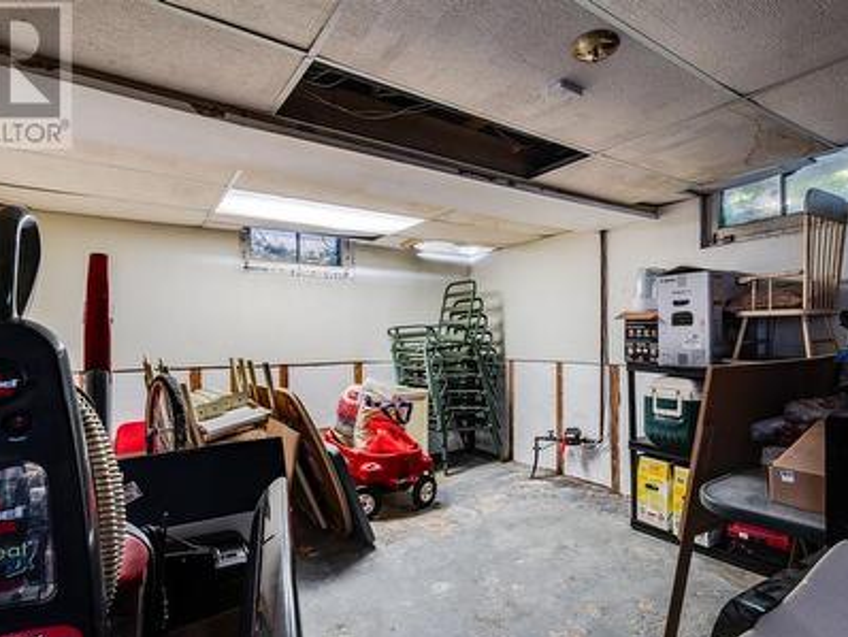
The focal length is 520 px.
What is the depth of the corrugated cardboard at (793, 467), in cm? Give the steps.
Edges: (818, 420), (818, 514)
Actual span: about 25.9 cm
Apparent span = 514 - 420 = 94 px
Depth = focal length * actual span / apparent span = 520 * 25.9 / 94 = 143.3 cm
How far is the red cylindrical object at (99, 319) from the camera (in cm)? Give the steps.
Edges: (97, 252), (96, 371)
Actual span: about 20.2 cm
Apparent span = sqrt((97 - 96)^2 + (371 - 252)^2) = 119 px
Depth = focal length * actual span / apparent span = 520 * 20.2 / 119 = 88.3 cm
